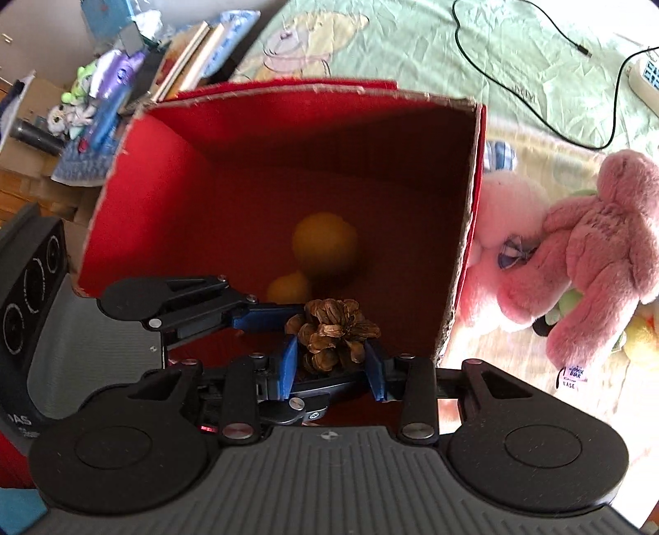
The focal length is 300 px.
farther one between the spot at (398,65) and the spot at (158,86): The spot at (158,86)
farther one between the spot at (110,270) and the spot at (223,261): The spot at (223,261)
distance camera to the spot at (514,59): 22 cm
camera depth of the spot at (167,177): 23 cm
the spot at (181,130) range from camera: 21 cm
